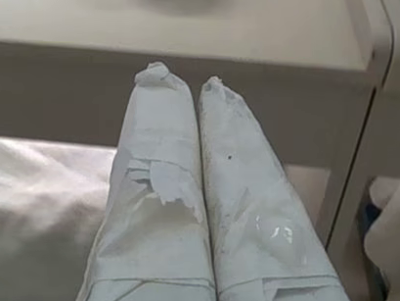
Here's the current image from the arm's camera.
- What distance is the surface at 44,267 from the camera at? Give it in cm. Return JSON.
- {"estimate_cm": 78.7}
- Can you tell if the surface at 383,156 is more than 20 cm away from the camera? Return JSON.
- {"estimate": true}
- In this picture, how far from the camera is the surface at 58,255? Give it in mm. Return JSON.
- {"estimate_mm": 780}
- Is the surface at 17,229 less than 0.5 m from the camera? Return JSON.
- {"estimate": false}
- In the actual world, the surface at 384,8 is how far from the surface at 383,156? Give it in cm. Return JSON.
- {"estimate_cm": 12.0}
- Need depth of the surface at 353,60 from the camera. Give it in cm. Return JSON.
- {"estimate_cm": 48.8}
